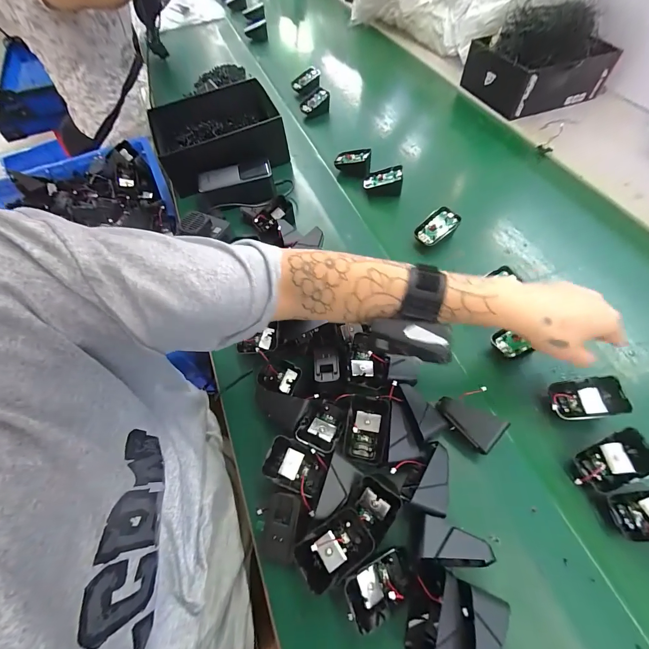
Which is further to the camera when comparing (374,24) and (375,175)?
(374,24)

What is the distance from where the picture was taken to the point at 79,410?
0.208 meters

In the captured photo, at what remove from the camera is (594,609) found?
0.293 meters

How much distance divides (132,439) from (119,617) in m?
0.114

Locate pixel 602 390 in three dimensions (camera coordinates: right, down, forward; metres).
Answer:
(0.310, 0.074, 0.366)

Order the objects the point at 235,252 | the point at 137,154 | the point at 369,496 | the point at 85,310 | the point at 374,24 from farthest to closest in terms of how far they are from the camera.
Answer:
the point at 374,24 → the point at 137,154 → the point at 369,496 → the point at 235,252 → the point at 85,310

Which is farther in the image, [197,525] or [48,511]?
[197,525]

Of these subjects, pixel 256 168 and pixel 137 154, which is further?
pixel 137 154

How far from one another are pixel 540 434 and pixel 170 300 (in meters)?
0.412

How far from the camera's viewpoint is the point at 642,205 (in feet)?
1.826

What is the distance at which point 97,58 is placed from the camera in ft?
2.581

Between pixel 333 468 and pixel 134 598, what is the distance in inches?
7.15

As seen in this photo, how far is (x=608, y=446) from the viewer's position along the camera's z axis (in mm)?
346

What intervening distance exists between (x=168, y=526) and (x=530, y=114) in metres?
0.999

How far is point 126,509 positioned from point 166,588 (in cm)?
15.1

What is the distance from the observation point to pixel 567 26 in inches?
25.42

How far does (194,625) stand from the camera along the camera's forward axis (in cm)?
33.1

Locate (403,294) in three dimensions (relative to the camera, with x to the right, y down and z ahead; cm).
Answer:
(7.2, -2.8, 30.0)

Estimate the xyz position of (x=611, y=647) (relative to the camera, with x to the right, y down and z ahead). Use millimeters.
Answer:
(243, 273, 278)

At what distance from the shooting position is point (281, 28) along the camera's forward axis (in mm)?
1190

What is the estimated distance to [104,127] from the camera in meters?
0.904

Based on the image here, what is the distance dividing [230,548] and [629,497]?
0.425m

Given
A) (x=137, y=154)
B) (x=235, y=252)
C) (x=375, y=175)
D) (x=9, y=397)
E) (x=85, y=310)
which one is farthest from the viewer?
(x=137, y=154)
